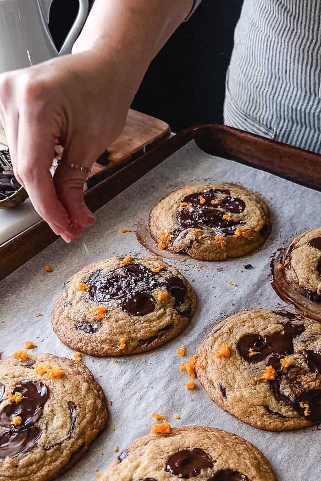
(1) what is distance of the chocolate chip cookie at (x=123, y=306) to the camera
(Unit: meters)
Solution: 0.475 m.
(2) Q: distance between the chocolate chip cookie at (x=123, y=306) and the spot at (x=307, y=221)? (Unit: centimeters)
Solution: 15.5 cm.
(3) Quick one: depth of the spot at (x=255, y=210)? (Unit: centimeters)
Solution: 53.7 cm.
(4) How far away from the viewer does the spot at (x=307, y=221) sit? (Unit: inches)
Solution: 21.2 in.
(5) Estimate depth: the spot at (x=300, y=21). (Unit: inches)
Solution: 19.3 in.
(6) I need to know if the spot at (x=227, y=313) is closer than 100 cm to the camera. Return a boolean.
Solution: True
